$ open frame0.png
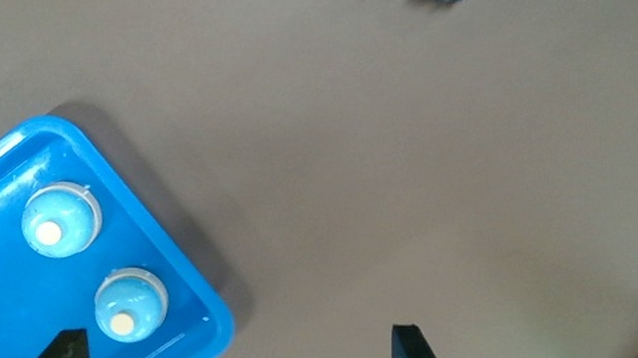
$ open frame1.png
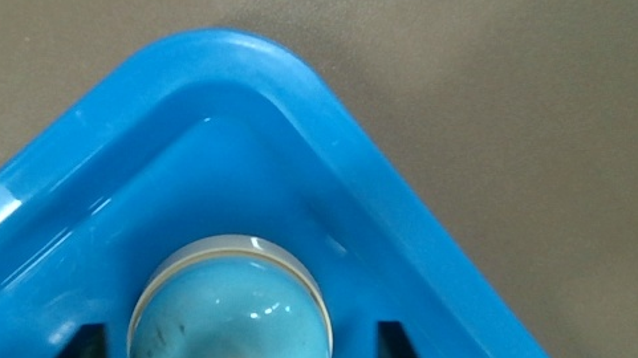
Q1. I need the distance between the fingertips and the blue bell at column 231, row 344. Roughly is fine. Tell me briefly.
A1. Around 31 mm, I'd say.

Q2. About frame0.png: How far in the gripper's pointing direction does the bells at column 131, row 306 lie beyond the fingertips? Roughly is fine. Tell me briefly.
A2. 264 mm.

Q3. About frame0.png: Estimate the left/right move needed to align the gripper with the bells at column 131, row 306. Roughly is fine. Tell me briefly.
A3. Around 109 mm to the left.

